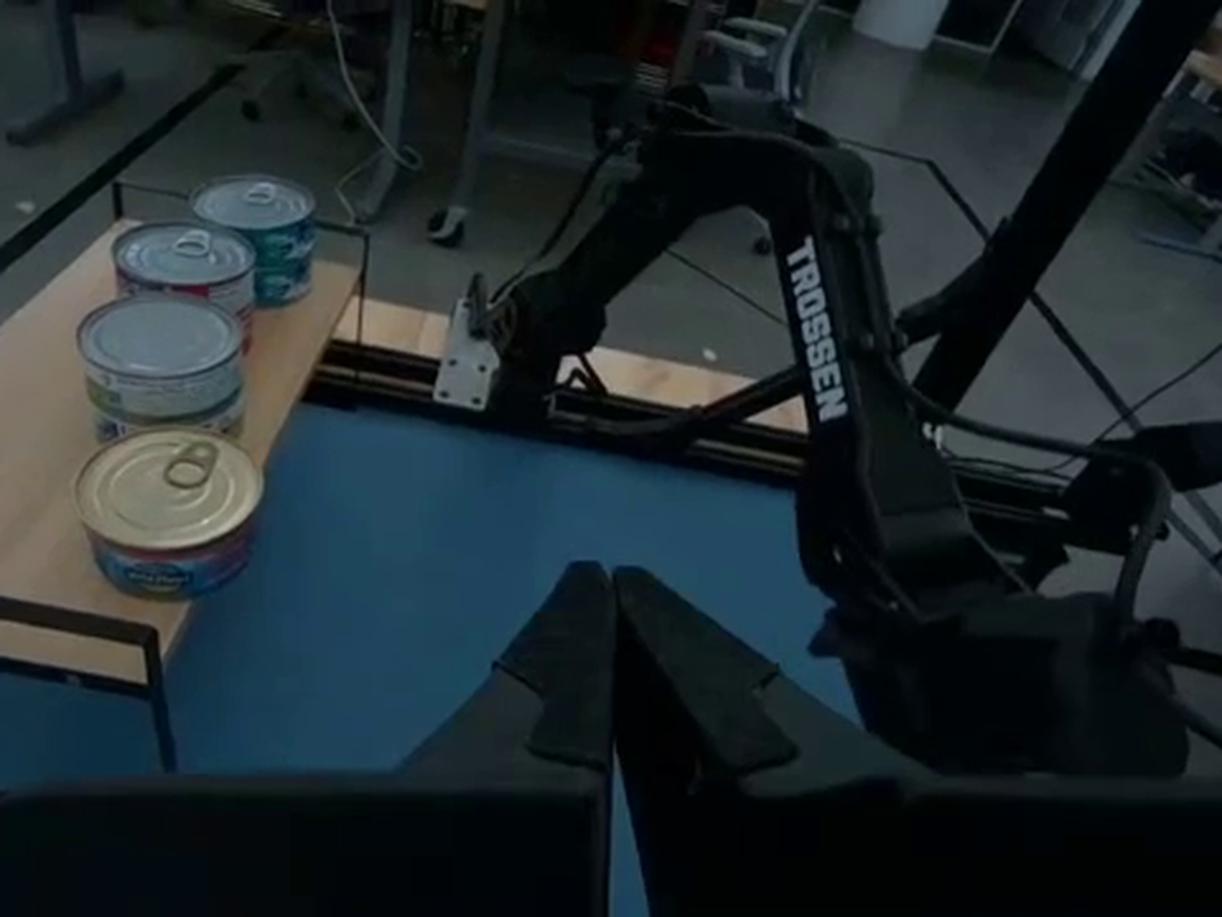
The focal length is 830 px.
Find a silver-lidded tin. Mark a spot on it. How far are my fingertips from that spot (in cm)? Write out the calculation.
Where the fingertips would meet: at (616, 610), depth ≈ 11.0 cm
Silver-lidded tin: at (192, 258), depth ≈ 52.3 cm
Forward = object depth − fingertip depth = 52.3 − 11.0 = 41.3 cm
Right of the fingertips ≈ -23.2 cm
Down from the fingertips ≈ -15.1 cm
Total distance = √(forward² + right² + down²) = √(41.3² + (-23.2)² + (-15.1)²) = 49.7 cm
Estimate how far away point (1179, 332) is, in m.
3.464
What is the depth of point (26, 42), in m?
3.298
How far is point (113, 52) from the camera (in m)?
3.438
